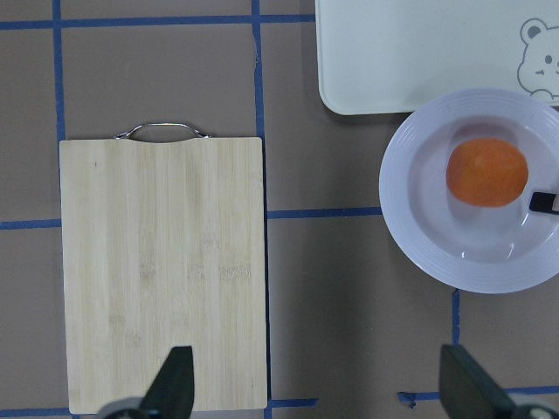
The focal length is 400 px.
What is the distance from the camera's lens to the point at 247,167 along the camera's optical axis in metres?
0.493

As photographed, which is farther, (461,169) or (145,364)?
(145,364)

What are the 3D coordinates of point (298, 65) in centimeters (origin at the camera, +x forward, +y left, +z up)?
(49.4, -1.8, 17.6)

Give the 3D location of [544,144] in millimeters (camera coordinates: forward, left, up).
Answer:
(461, -299, 74)

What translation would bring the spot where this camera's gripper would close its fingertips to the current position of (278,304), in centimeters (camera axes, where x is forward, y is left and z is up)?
(34.5, 1.8, -6.1)

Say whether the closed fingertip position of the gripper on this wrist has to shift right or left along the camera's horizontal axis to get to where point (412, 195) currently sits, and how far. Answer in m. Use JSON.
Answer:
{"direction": "right", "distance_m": 0.141}

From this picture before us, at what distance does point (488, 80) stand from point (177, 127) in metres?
0.390

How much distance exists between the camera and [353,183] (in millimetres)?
504

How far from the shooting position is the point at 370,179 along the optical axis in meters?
0.505

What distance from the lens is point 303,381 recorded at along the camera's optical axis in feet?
1.676

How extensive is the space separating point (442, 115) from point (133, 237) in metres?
0.392

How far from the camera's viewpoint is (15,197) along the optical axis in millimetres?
492

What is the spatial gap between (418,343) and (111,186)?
1.406ft

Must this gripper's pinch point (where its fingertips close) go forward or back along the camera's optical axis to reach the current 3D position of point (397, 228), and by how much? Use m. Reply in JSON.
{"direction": "forward", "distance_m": 0.316}

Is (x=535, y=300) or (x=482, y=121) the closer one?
(x=482, y=121)

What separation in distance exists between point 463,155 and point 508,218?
0.105 meters

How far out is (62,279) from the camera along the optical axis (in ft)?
1.631

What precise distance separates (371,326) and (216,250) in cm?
21.6

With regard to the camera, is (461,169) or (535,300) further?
(535,300)

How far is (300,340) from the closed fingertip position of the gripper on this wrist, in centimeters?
36.4

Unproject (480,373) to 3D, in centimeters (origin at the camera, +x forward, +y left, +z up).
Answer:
(12.4, -6.1, -5.1)

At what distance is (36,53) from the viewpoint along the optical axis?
0.485 m

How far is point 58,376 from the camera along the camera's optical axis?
0.502 metres

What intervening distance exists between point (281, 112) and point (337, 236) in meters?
0.169

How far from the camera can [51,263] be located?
496mm
